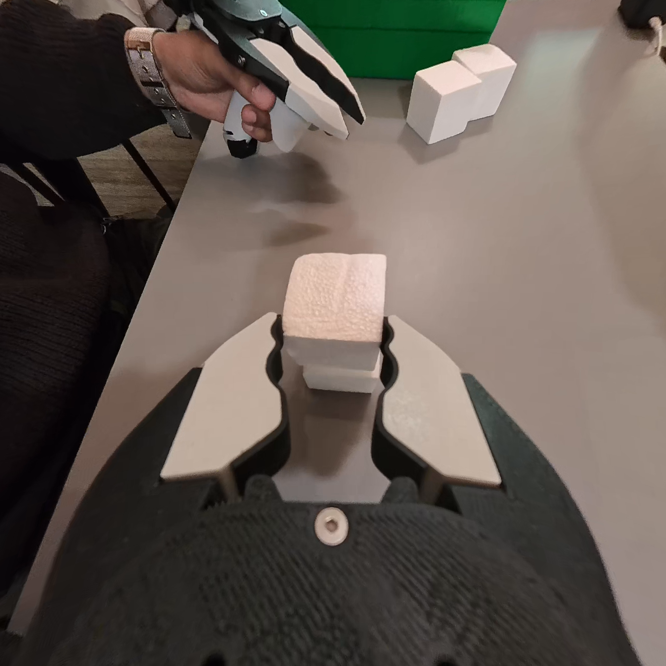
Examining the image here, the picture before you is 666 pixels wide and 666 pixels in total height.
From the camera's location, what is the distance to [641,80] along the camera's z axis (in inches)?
13.85

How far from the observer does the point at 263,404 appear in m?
0.08

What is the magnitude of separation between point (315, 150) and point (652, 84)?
1.404 ft

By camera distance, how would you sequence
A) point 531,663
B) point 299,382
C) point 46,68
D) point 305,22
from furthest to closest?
point 305,22 > point 46,68 > point 299,382 > point 531,663

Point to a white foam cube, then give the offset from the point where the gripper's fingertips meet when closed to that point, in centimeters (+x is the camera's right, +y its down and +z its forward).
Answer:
(335, 299), offset (0.1, -0.9, -1.1)

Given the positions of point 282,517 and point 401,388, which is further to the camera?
point 401,388

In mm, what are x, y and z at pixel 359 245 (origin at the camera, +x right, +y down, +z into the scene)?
(26, -85, 272)

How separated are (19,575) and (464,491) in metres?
0.43

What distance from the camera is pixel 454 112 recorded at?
0.30 meters

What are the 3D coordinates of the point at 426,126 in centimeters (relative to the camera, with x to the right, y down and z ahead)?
(10.5, -23.2, 31.4)

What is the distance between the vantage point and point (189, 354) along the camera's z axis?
235 mm

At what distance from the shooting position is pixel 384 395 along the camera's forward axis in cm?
8.4

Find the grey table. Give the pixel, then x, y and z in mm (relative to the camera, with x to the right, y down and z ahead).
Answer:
(468, 252), at (128, -76, 263)

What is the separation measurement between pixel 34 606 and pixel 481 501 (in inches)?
10.94

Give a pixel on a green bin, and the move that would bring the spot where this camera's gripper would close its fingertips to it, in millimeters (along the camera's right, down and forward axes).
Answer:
(389, 36), offset (68, -349, 189)

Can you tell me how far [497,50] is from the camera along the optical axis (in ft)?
1.00

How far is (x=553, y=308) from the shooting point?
23.6 centimetres

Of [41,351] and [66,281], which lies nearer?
[41,351]

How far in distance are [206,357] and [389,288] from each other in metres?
0.17

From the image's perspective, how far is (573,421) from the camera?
201 mm
